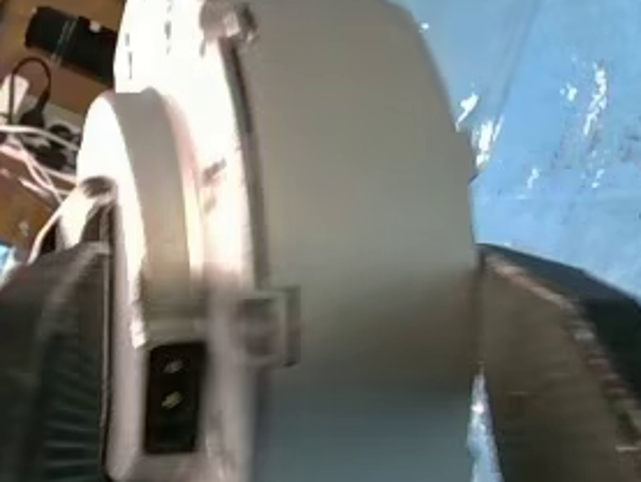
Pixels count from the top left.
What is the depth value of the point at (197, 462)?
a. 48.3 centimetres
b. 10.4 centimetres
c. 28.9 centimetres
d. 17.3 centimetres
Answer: b. 10.4 centimetres
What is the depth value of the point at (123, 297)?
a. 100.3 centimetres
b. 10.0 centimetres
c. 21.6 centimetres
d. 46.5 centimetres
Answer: b. 10.0 centimetres
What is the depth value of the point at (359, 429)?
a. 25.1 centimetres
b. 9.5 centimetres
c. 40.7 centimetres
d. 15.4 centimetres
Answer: b. 9.5 centimetres
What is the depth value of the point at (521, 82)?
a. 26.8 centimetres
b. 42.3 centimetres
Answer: b. 42.3 centimetres
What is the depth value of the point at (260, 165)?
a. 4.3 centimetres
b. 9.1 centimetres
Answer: b. 9.1 centimetres
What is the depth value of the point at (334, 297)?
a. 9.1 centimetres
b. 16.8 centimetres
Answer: a. 9.1 centimetres
